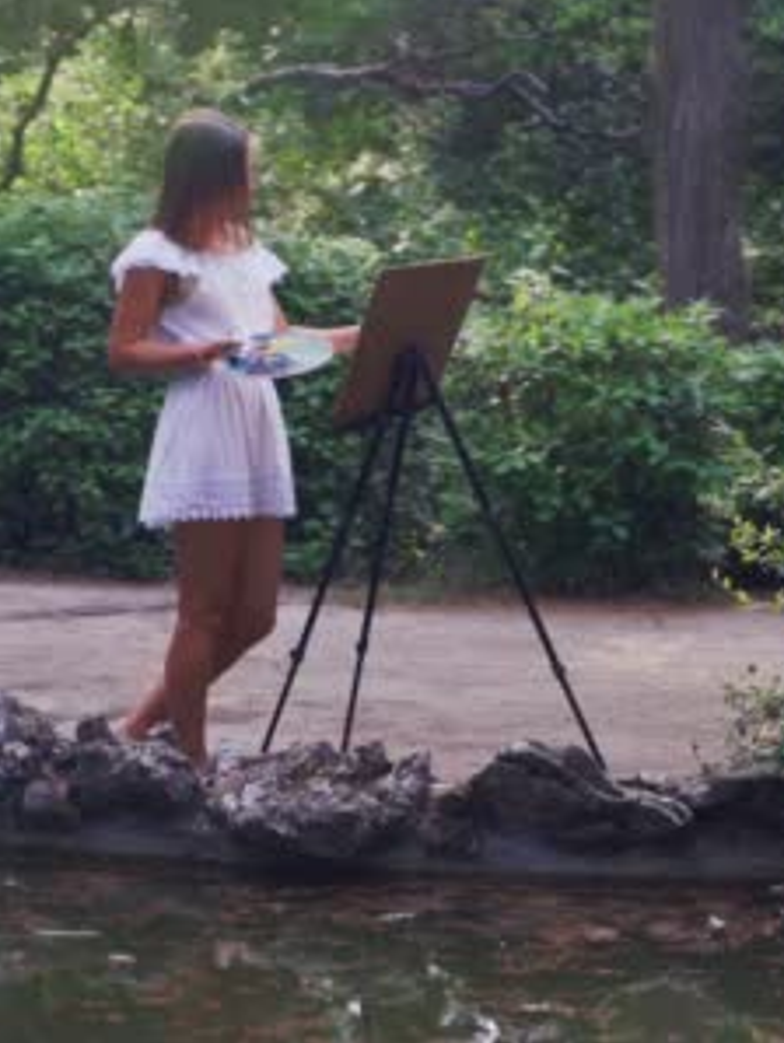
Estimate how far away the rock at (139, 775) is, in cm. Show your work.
Opposite edges: (64, 776), (200, 779)
True size ~ 35.6 cm
Size in pixels = sqrt((200 - 64)**2 + (779 - 776)**2) = 136 px
Focal length ~ 2670 px
Depth = focal length * true size / size in pixels = 2670 * 35.6 / 136 = 698.9 cm
